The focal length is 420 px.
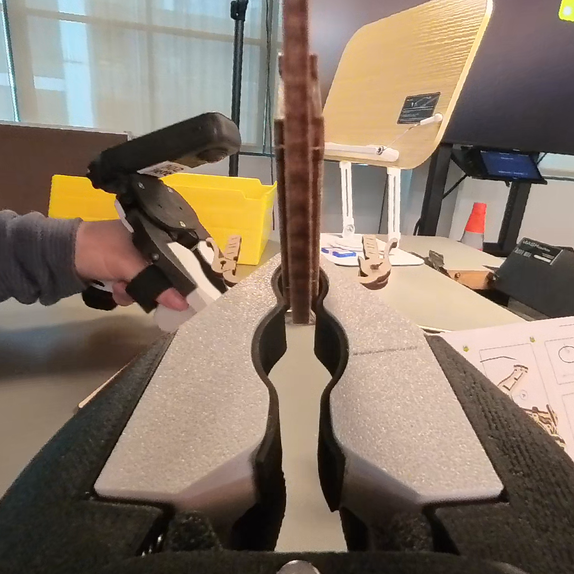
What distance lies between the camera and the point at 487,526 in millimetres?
58

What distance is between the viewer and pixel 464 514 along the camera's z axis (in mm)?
60

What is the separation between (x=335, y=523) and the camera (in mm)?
193

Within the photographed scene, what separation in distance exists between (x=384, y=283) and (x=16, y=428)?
0.399m

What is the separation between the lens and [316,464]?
227 millimetres

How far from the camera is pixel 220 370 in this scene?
0.087 metres

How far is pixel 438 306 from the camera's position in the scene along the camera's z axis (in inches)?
19.14

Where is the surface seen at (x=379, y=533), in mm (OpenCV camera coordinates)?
(13, 36, 60)

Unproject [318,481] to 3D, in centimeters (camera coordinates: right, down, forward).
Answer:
(1.7, 10.1, 21.7)

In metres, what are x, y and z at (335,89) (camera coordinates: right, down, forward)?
(0.095, -0.369, 0.804)

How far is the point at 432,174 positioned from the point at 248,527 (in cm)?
181.0

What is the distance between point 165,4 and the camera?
266.8cm

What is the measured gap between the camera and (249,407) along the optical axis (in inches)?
3.09

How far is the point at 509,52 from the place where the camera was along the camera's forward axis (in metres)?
1.564
